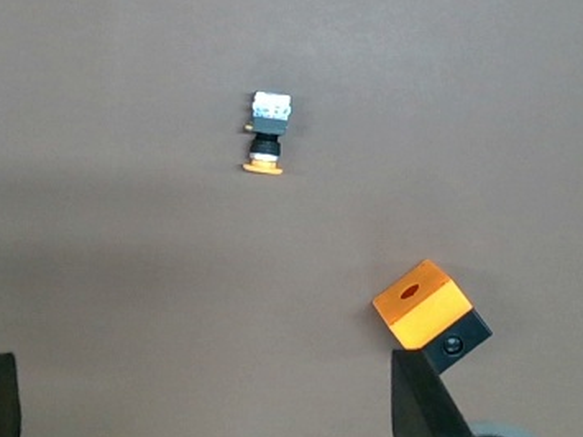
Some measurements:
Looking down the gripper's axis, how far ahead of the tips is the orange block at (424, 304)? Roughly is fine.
388 mm
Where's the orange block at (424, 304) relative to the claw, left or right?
Right
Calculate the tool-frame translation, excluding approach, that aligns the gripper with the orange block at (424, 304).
173 mm to the right, 142 mm down
